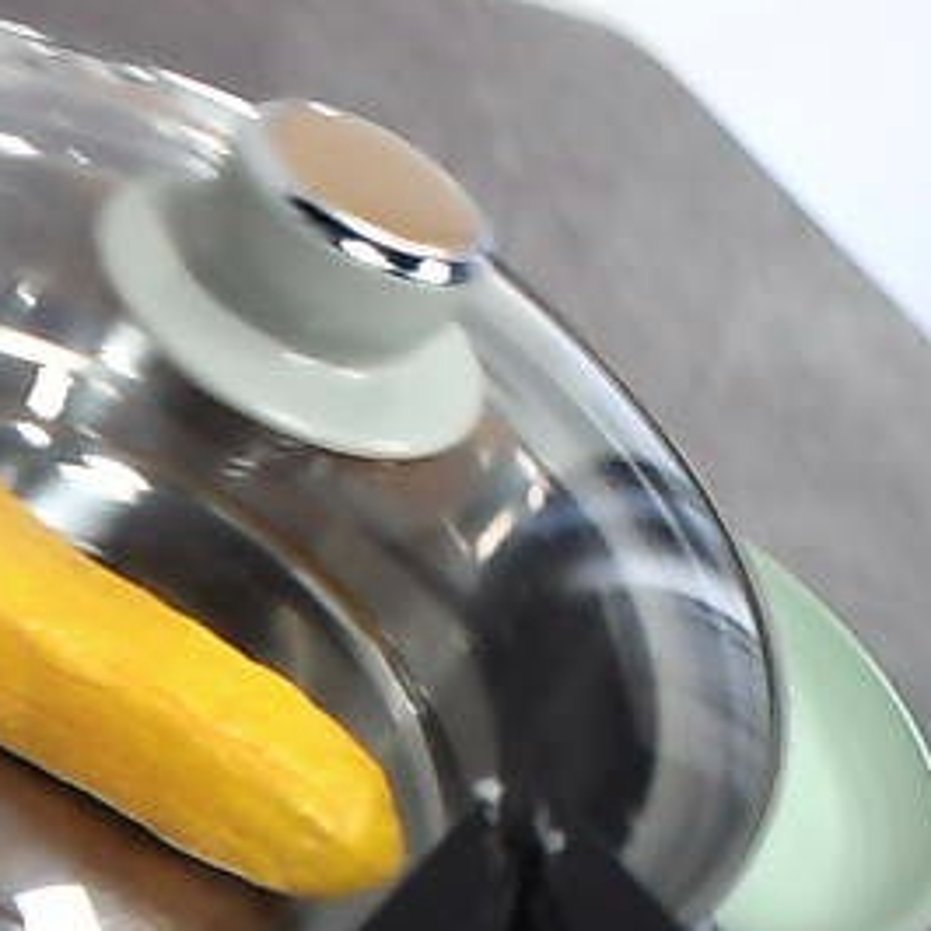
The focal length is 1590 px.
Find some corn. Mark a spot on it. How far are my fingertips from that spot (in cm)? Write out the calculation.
Where the fingertips would meet: at (519, 841), depth ≈ 13.3 cm
Corn: at (89, 666), depth ≈ 30.9 cm
Forward = object depth - fingertip depth = 30.9 - 13.3 = 17.6 cm
Right of the fingertips ≈ -8.4 cm
Down from the fingertips ≈ 0.2 cm
Distance = sqrt(forward^2 + right^2 + down^2) = sqrt(17.6^2 + (-8.4)^2 + 0.2^2) = 19.5 cm
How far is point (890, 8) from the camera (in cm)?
136.2
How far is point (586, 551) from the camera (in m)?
0.37
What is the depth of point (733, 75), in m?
1.32
